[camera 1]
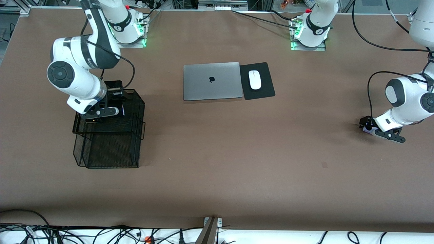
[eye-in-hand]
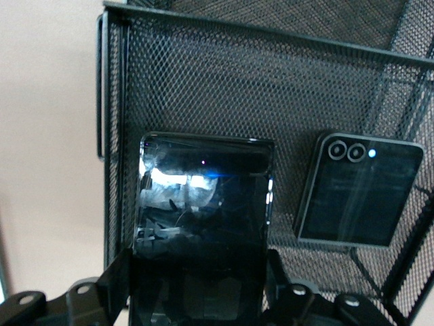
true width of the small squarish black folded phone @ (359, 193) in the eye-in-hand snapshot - 2.9 in
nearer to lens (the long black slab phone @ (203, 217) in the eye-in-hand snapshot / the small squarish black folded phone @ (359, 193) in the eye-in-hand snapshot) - The long black slab phone
